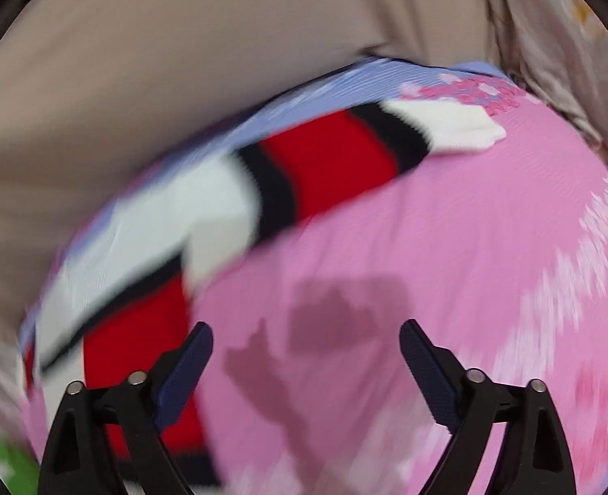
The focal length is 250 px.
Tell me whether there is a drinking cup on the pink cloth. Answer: No, there is no drinking cup on the pink cloth.
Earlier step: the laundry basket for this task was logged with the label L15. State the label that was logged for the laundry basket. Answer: The laundry basket was logged with the label L15.
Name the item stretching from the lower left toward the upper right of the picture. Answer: A long-sleeved garment
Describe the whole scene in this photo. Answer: A garment with white, black and red bands is spread out on a pink patterned cloth with a blue edge. Two dark gripper fingers reach in from the bottom, and a shadow falls on the cloth between them. Plain beige material fills the upper left.
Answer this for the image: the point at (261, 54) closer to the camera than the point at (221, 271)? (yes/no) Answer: No.
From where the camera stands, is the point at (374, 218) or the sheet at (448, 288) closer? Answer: The sheet at (448, 288).
